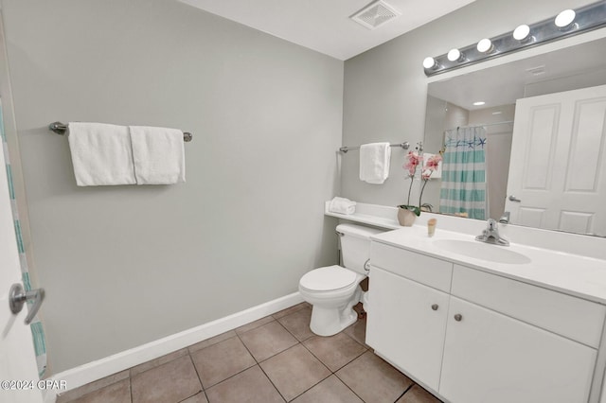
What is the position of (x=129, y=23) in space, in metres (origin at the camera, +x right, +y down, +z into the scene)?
(-0.97, -1.00, 1.38)

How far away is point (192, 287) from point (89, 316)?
554 mm

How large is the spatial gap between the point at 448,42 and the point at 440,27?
120 millimetres

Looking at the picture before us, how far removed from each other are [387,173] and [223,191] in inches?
50.6

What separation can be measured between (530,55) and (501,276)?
4.01 feet

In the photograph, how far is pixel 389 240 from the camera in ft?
4.70

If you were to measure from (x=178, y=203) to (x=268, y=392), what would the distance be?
1.25m

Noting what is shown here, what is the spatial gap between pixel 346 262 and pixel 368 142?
3.53 ft

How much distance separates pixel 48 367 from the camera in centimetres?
133

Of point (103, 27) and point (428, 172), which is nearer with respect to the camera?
point (103, 27)

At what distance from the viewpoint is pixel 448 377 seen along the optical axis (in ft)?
3.93

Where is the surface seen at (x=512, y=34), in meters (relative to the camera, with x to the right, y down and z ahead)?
(1.16, -0.92, 1.36)

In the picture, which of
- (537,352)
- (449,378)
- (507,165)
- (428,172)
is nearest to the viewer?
(537,352)

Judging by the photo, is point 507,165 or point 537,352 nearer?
point 537,352

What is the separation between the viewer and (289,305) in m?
2.22

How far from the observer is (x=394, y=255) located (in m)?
1.40

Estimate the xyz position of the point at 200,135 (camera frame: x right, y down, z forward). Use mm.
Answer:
(-689, -441, 1649)

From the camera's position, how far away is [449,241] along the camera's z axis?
150 centimetres

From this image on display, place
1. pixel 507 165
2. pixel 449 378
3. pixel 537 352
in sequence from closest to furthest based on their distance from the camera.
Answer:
1. pixel 537 352
2. pixel 449 378
3. pixel 507 165

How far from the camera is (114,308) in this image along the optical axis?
4.84ft

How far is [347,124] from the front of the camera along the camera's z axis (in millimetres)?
2363

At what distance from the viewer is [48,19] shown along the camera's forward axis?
1203mm
